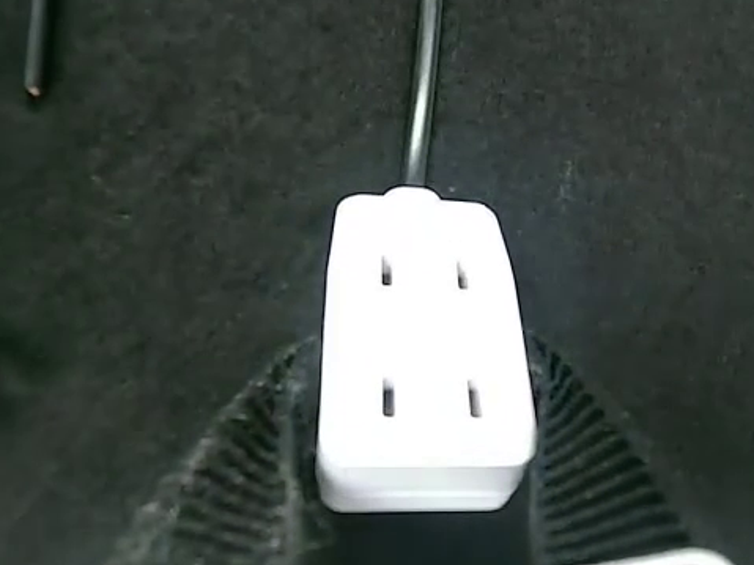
the white two-prong plug seen at (425, 409) est. width = 0.030 m.
the white two-prong plug seen at (425, 409) long side = 0.054 m.
nearest pick (the black cloth seen at (655, 95), the white two-prong plug seen at (425, 409)) = The white two-prong plug.
